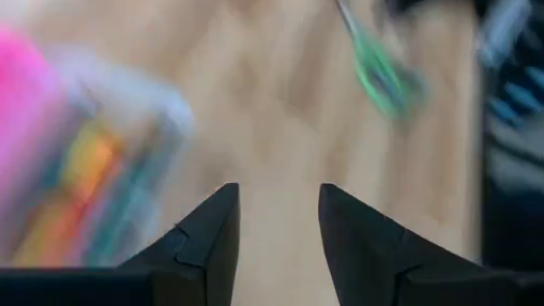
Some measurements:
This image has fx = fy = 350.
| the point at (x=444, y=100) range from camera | 43.4 centimetres |
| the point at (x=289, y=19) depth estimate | 43.6 centimetres |
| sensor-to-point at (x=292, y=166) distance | 34.5 centimetres |
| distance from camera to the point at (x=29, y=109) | 30.8 centimetres |
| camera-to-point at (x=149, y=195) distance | 30.0 centimetres |
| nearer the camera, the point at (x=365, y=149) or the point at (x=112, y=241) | the point at (x=112, y=241) |
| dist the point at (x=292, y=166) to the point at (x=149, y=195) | 13.8 centimetres |
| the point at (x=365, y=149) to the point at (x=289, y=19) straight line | 19.2 centimetres |
